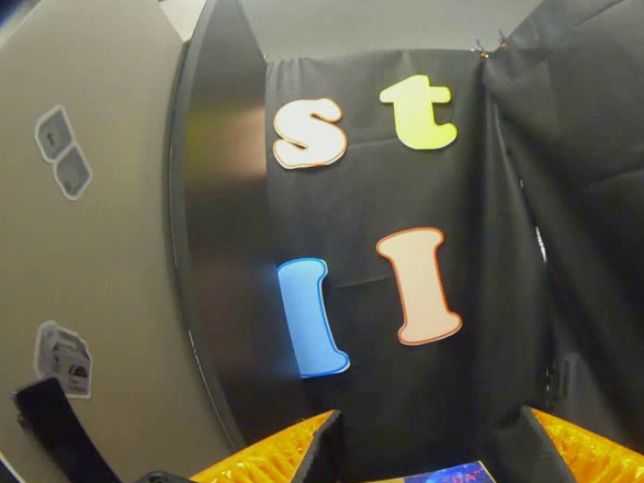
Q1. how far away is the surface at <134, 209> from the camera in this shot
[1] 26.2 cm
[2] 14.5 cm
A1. 1

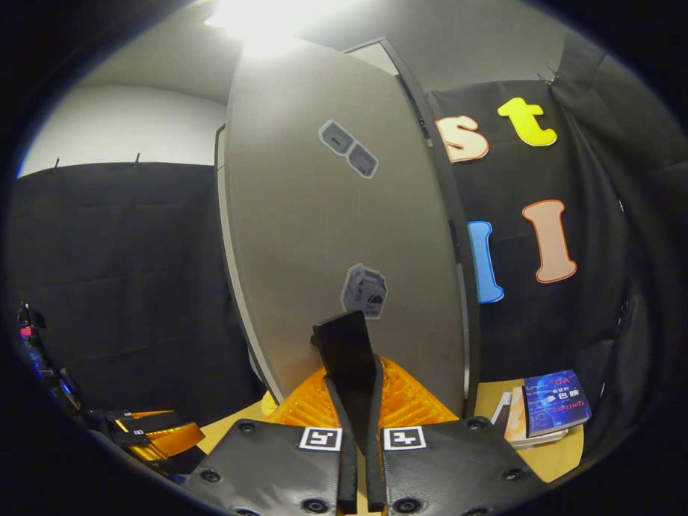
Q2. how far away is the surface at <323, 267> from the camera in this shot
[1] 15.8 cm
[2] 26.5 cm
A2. 1

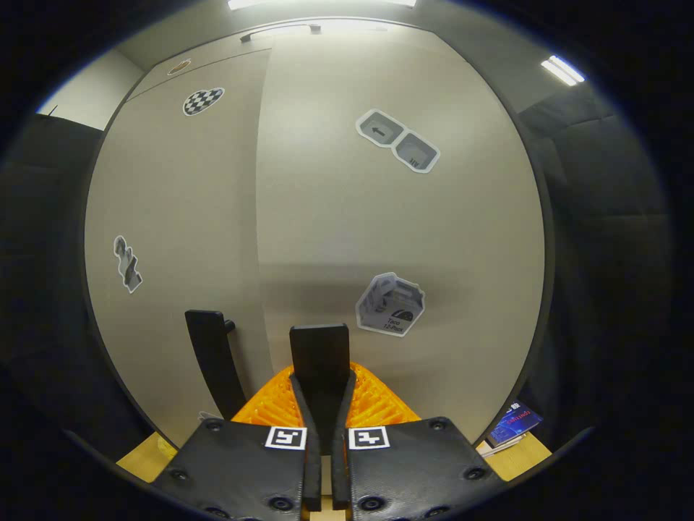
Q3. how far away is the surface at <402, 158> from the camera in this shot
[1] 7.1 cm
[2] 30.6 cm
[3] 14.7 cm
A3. 3

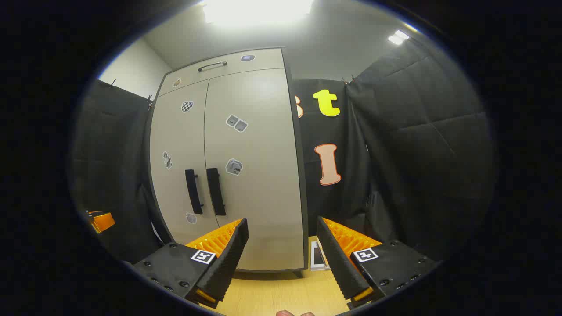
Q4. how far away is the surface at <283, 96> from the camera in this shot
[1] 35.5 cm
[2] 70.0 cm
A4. 1

